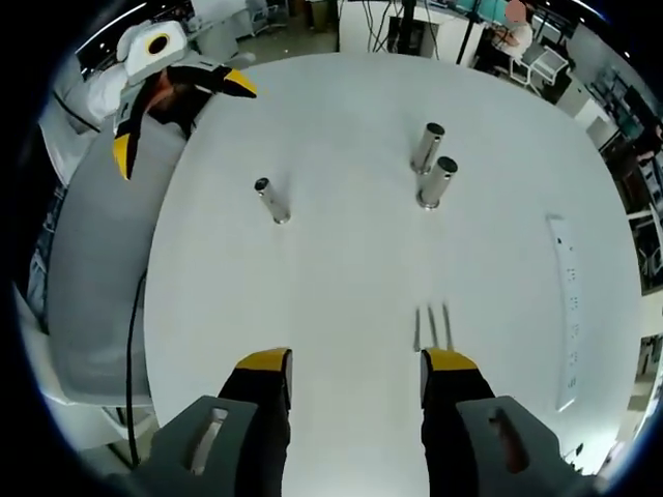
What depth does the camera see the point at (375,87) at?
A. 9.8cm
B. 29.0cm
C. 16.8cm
B.

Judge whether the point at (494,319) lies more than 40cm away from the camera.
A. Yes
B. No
B.

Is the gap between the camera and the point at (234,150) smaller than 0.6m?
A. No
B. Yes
B.

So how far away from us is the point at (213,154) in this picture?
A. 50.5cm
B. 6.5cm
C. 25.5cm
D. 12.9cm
C.

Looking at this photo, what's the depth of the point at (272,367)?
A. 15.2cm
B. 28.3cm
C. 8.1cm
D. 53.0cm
C.

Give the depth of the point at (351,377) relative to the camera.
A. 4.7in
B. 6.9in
B.

